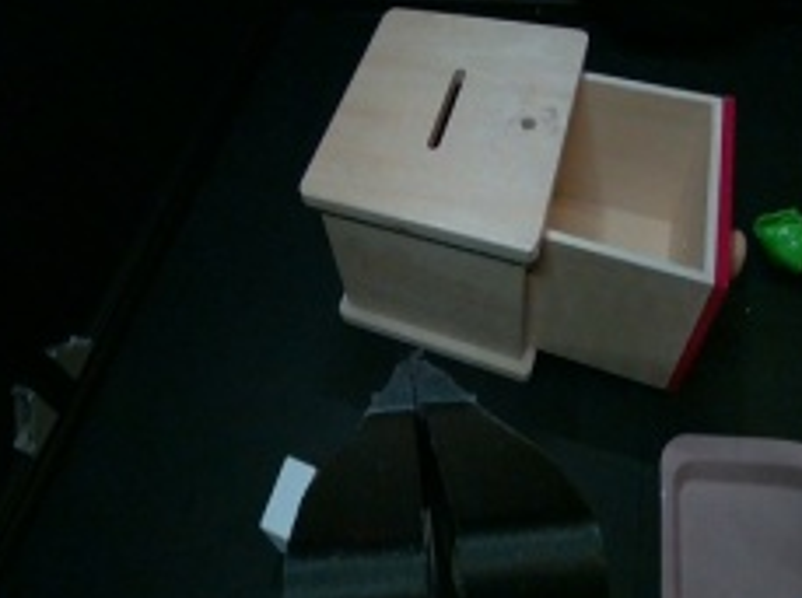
Teleop here, how wide is the pale wooden box so I can set the jaws?
a. 0.238m
b. 0.114m
a. 0.238m
Tell me how far into the scene the pale wooden box sits, measured from the camera.
a. 0.056m
b. 0.099m
c. 0.311m
d. 0.175m
c. 0.311m
